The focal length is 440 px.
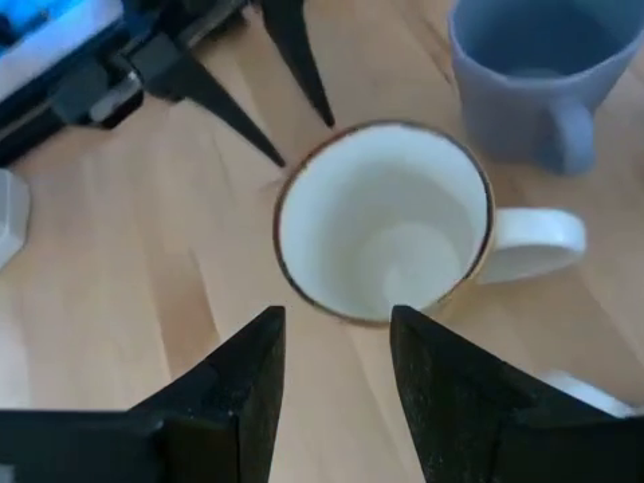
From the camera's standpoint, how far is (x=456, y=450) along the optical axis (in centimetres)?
7.3

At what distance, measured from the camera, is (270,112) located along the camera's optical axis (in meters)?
0.39

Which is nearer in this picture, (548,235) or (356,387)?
(548,235)

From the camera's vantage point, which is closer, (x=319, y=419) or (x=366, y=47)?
(x=319, y=419)

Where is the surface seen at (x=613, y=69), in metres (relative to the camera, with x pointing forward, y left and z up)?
(0.203, -0.131, 0.078)

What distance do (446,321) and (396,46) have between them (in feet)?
0.75

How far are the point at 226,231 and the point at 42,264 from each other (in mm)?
214

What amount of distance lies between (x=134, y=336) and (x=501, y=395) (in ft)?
1.16

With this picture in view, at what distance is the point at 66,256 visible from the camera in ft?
1.36

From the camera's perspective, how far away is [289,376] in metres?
0.31

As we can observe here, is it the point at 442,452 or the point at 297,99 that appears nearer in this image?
the point at 442,452

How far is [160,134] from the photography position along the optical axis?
42.3 cm

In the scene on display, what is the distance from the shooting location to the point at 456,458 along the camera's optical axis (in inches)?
2.87

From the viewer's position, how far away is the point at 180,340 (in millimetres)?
344

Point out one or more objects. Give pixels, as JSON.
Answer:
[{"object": "cream-yellow mug", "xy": [384, 222]}]

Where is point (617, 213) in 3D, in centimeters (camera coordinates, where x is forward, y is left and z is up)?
(27.4, -17.9, 1.7)

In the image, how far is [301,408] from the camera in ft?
0.97

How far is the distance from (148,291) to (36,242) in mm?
166
